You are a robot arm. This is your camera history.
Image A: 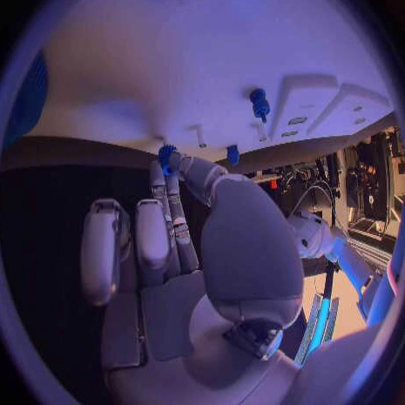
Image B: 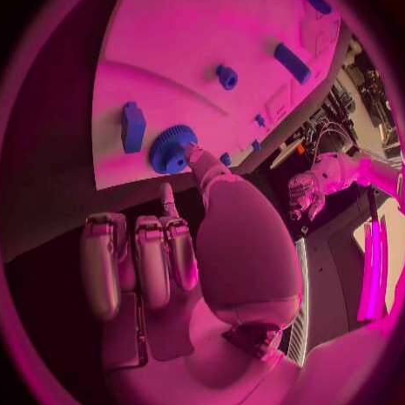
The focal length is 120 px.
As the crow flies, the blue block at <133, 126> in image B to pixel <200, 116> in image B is 8.3 centimetres.
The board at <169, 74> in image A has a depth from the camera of 5.2 centimetres.
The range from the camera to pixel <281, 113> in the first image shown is 8.8 centimetres.
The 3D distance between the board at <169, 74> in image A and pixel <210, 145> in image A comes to 12.0 centimetres.
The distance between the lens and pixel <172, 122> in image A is 9.9 centimetres.
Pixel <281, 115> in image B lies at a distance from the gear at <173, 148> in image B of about 26.1 centimetres.
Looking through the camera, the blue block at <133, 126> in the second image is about 5.9 centimetres away.
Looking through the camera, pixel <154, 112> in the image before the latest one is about 8.0 centimetres away.
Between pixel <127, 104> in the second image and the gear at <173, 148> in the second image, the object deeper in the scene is the gear at <173, 148> in the second image.
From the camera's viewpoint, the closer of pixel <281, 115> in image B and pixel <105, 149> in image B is pixel <105, 149> in image B.
